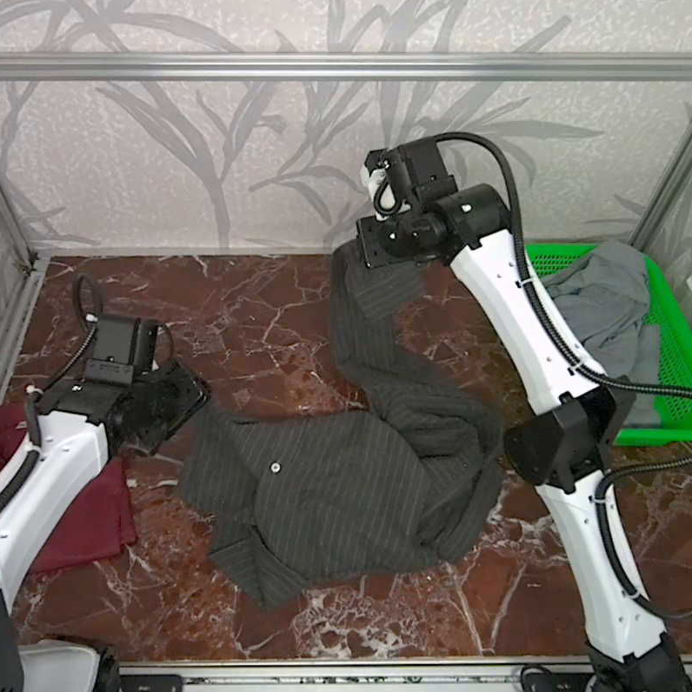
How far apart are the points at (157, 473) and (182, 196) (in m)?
0.51
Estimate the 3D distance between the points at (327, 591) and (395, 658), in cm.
11.6
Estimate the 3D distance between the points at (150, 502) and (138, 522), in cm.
3.2
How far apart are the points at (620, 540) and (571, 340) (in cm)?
22.1
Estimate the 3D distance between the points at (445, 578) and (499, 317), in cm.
41.1
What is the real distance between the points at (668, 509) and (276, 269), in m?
0.75
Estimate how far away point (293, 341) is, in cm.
111.4
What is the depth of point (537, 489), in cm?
67.4
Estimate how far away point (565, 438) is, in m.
0.59
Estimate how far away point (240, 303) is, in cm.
117.1
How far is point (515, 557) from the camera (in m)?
0.88
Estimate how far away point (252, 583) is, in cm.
84.4
